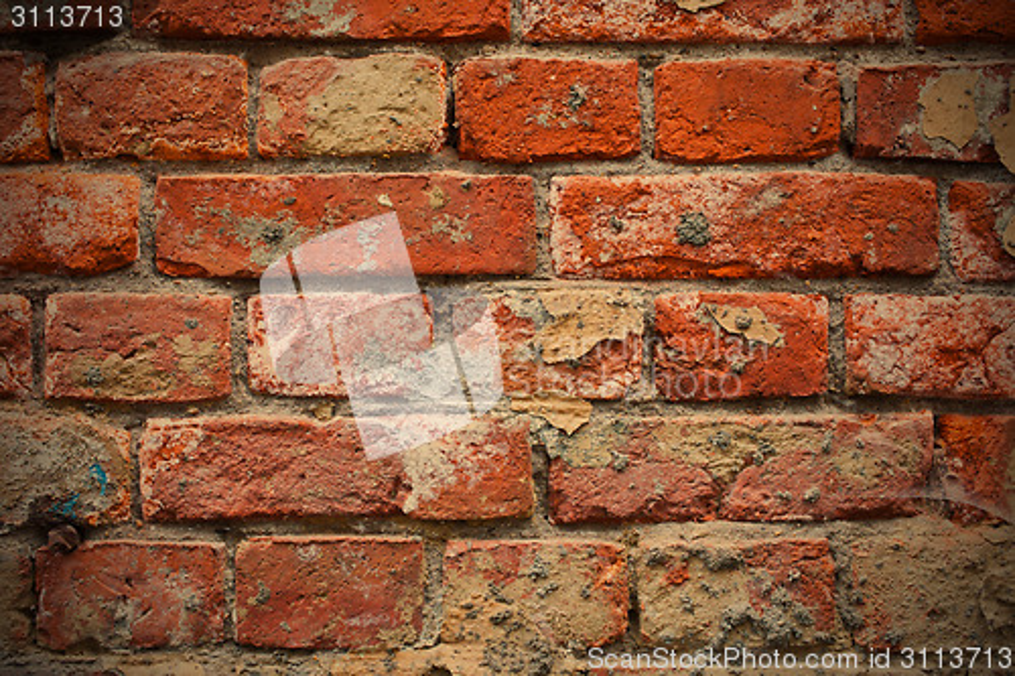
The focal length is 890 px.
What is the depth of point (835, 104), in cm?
58.2
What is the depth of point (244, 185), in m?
0.574
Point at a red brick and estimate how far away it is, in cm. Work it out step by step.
Location: (323, 457)
Edge pixels: (141, 469), (530, 474)
Span in the image = sqrt((530 - 141)**2 + (474 - 469)**2) = 389 px
Real span ~ 25.0 cm
Distance = focal length * real span / span in the image = 890 * 25.0 / 389 = 57.2 cm
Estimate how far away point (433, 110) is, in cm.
57.8
